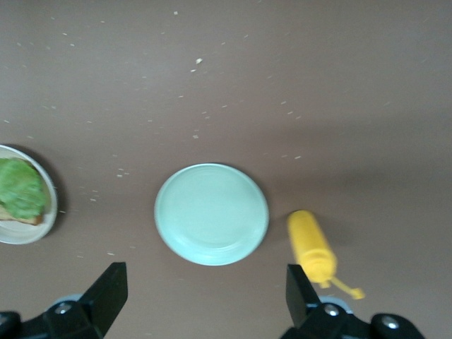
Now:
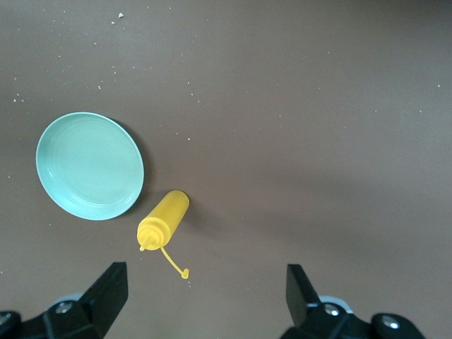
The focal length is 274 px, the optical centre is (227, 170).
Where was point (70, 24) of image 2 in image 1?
[152, 87]
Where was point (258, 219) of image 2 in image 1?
[389, 213]
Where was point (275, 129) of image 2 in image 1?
[386, 118]
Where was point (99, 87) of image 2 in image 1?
[195, 136]
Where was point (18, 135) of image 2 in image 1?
[131, 207]
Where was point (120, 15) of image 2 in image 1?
[198, 60]
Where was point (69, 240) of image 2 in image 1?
[203, 288]
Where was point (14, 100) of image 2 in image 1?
[119, 175]
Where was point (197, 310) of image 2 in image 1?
hidden
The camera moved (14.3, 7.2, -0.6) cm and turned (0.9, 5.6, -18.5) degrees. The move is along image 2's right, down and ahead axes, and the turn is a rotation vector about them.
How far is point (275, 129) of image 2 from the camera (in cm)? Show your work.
In image 1: (386, 118)
Lens distortion: small
Corrected for the turn = (386, 118) rotated by (-0.9, -5.6, 18.5) degrees = (359, 171)
Shift in x = 359 - 275 = 84 px
Pixels from centre = 359 - 227 = 132 px
Depth = (focal length * move right - pixels from centre * move ahead) / shift = (274 * 14.3 - 132 * (-0.6)) / 84 = (3918.2 - (-79.2)) / 84 = 3997.4 / 84 = 47.6 cm
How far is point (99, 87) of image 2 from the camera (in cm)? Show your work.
In image 1: (195, 136)
Lens distortion: small
Corrected for the turn = (195, 136) rotated by (-0.9, -5.6, 18.5) degrees = (180, 127)
Shift in x = 180 - 99 = 81 px
Pixels from centre = 180 - 227 = -47 px
Depth = (focal length * move right - pixels from centre * move ahead) / shift = (274 * 14.3 - (-47) * (-0.6)) / 81 = (3918.2 - 28.2) / 81 = 3890 / 81 = 48.0 cm
